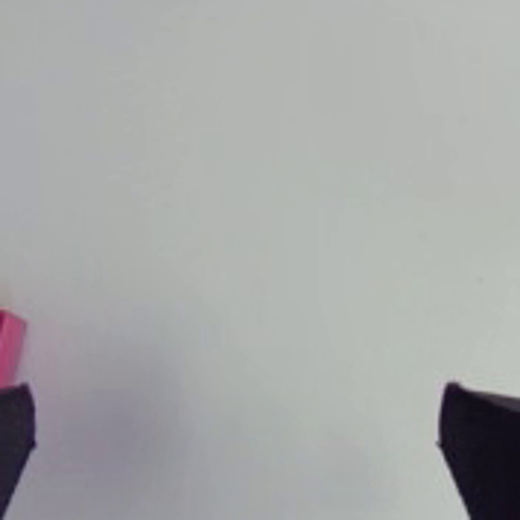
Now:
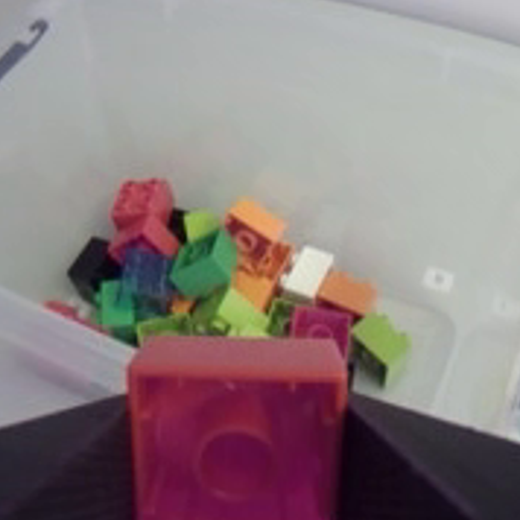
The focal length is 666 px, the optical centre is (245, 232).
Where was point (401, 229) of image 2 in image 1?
out of view
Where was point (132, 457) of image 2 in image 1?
on the gripper
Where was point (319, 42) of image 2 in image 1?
out of view
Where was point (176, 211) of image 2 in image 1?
out of view
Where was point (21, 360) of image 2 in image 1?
out of view
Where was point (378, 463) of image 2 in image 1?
on the gripper
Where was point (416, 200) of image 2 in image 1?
out of view
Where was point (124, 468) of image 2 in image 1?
on the gripper
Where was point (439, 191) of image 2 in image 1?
out of view
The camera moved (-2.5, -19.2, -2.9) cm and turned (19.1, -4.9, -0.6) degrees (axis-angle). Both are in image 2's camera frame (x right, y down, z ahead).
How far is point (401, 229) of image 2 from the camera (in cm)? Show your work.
Same point in image 1: out of view, so can't triangulate
Depth ≈ 35.5 cm
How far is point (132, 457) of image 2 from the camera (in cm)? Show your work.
Same point in image 1: it moves with the camera, so can't triangulate
Depth ≈ 9.0 cm
